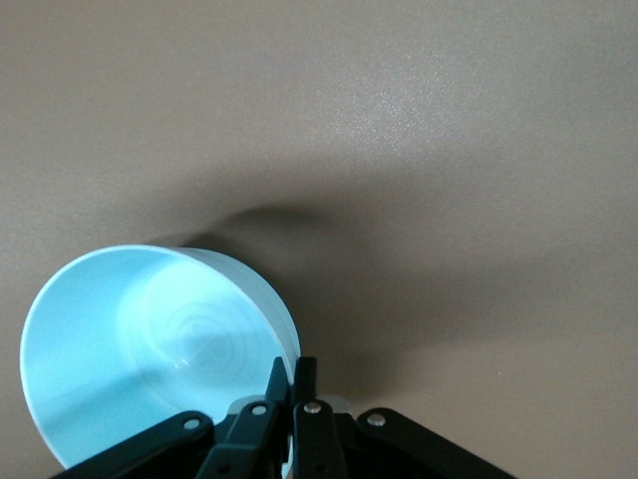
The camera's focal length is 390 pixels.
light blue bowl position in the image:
(151, 340)
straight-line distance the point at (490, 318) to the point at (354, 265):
0.07 meters
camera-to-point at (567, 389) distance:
0.18 meters
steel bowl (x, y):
not in frame
